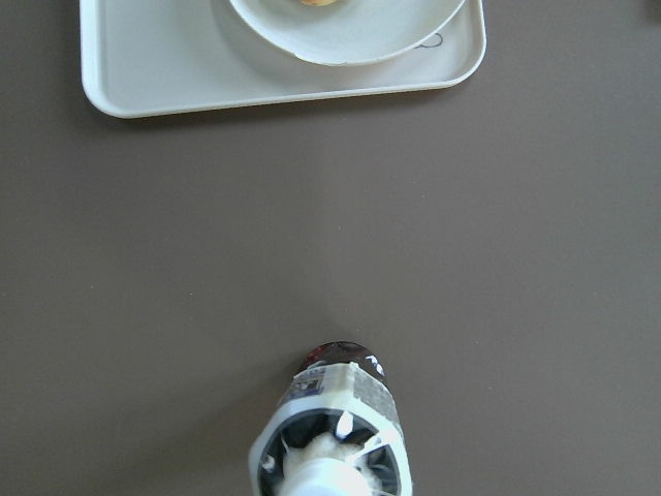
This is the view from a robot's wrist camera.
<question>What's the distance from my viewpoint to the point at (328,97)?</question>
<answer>359 millimeters.</answer>
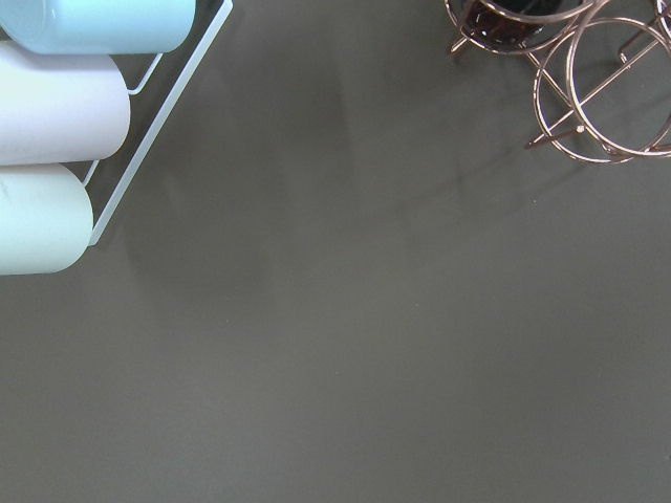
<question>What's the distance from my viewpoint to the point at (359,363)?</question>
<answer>399 millimeters.</answer>
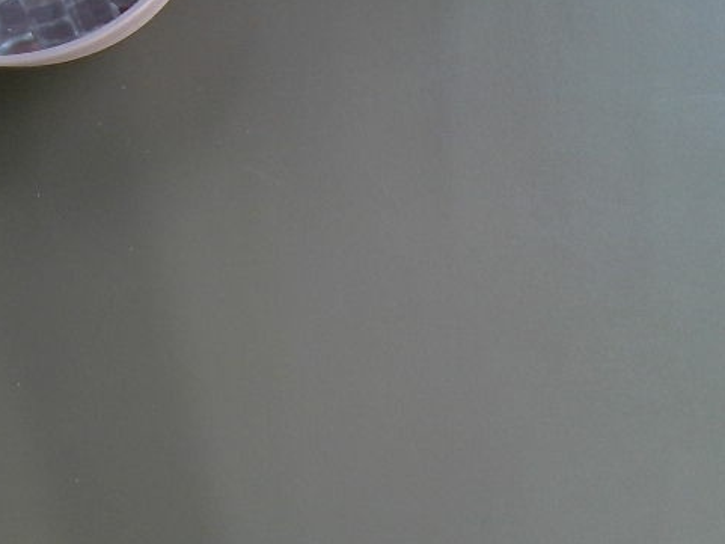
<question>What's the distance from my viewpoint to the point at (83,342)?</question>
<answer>386 millimeters.</answer>
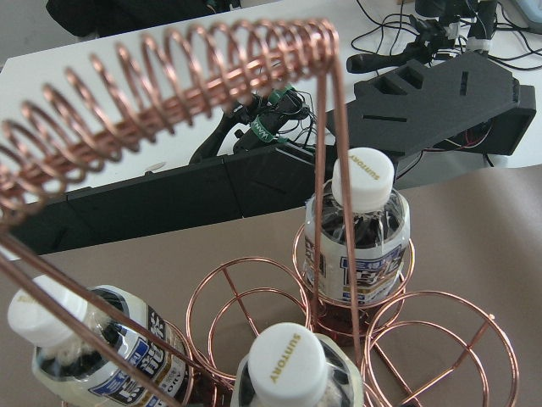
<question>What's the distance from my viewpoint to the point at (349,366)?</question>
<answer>187 millimeters.</answer>
